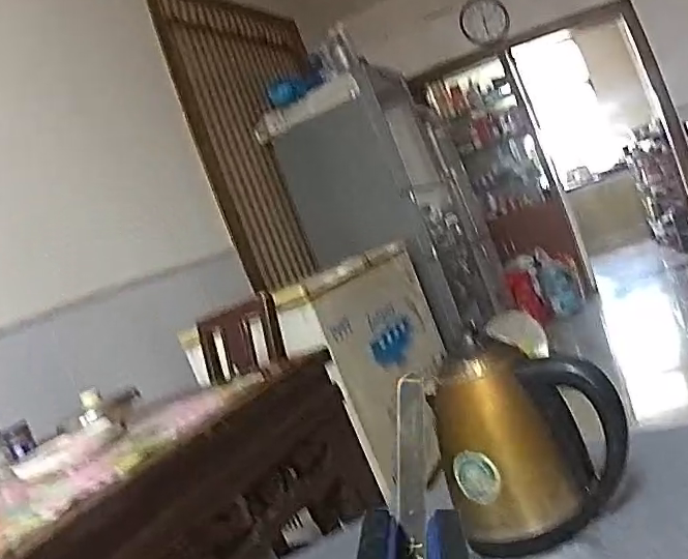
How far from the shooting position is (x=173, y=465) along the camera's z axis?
776 mm

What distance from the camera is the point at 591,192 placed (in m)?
4.717

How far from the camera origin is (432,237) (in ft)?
10.550

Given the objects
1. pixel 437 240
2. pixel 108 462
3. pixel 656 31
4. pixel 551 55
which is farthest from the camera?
pixel 551 55

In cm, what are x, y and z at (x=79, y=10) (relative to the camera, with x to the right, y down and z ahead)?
(-111.9, -114.8, 234.3)

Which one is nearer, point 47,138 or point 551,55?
point 47,138

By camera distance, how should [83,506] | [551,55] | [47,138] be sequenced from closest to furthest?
[83,506] < [47,138] < [551,55]

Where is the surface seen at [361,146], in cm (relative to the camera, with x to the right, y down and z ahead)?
(8.1, -66.7, 314.1)

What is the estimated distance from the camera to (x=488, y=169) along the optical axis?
4.707 meters

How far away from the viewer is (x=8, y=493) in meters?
0.890

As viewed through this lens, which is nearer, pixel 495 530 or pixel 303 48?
pixel 495 530

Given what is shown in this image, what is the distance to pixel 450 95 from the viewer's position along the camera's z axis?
15.496ft

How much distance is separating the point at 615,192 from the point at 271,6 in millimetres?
2898

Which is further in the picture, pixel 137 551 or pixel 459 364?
pixel 137 551

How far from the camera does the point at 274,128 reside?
10.833ft

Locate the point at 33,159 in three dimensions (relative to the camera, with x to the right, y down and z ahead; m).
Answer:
(-1.054, -0.429, 1.957)

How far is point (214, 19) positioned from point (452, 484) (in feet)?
10.663

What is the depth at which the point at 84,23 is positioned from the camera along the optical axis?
236.0cm

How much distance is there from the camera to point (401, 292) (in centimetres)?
266.6

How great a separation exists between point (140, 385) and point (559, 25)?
383.4 cm

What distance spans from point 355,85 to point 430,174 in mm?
761

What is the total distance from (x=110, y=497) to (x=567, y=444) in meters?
0.511

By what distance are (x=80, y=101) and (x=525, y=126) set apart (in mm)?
3344
